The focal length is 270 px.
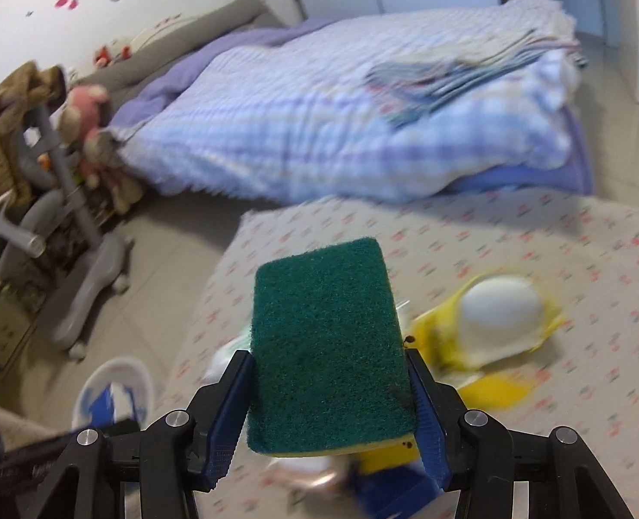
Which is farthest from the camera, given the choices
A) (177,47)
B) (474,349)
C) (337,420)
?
(177,47)

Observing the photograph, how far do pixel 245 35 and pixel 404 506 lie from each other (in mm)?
1700

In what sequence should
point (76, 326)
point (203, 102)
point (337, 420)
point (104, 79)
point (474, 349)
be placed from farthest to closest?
point (104, 79) → point (76, 326) → point (203, 102) → point (474, 349) → point (337, 420)

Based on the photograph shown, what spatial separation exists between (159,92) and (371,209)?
48.93 inches

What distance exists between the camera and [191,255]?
3.394ft

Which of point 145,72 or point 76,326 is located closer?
point 76,326

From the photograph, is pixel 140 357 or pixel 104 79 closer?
pixel 140 357

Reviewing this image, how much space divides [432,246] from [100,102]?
4.924 ft

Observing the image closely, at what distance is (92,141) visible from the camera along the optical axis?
3.283 feet

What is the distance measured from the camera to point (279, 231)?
42.9 cm

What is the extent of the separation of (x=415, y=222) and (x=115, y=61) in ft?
5.520

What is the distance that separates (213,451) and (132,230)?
5.426 feet

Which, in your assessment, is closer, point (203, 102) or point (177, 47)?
point (203, 102)

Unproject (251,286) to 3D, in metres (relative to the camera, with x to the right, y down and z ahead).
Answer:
(-0.085, 0.033, 0.375)

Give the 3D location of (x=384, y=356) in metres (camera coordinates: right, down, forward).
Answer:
(0.022, 0.033, 0.100)

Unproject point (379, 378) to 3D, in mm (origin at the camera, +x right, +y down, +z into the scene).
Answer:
(20, 40, 96)

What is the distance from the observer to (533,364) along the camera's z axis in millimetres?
201

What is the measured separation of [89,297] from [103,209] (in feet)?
2.008

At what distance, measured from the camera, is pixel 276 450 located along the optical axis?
8.9 centimetres

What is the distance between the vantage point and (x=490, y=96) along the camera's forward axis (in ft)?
0.804

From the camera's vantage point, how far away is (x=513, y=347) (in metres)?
0.197

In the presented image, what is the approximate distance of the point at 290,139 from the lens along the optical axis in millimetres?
502

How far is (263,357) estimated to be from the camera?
111mm
